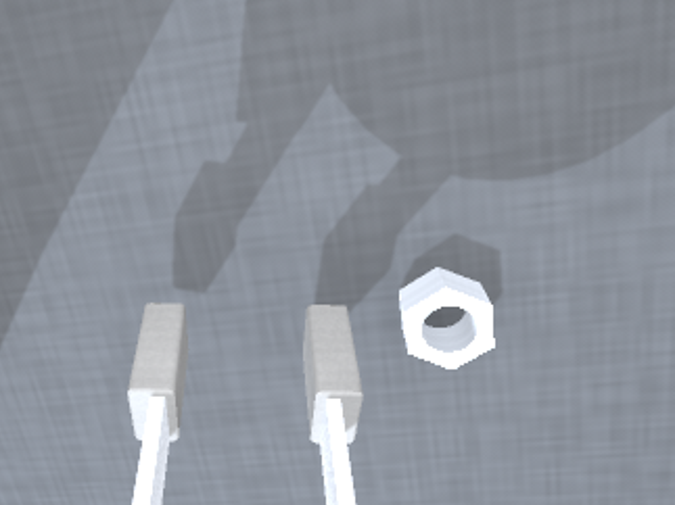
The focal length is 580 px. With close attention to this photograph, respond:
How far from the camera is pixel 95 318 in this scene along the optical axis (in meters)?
0.152

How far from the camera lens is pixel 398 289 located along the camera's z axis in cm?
15.0

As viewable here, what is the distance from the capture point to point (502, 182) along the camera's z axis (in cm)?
13.8

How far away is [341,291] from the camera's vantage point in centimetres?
15.0

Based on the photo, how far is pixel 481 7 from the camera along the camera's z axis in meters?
0.121

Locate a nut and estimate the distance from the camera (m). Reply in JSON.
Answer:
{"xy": [452, 337], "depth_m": 0.151}

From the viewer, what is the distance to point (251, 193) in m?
0.137

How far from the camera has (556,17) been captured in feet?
0.402

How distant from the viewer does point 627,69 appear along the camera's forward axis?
12.8cm
